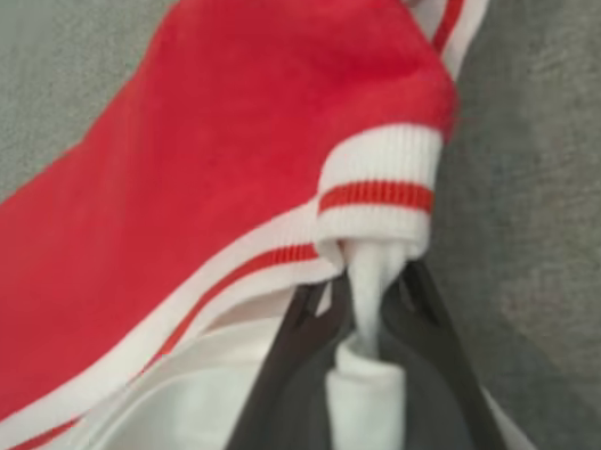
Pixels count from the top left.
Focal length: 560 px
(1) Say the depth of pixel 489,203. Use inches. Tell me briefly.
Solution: Pixel 489,203 has a depth from the camera of 3.6in.
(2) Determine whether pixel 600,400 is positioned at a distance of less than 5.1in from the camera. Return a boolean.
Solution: true
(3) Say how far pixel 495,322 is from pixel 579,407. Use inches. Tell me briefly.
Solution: Straight-line distance, pixel 495,322 to pixel 579,407: 0.7in.
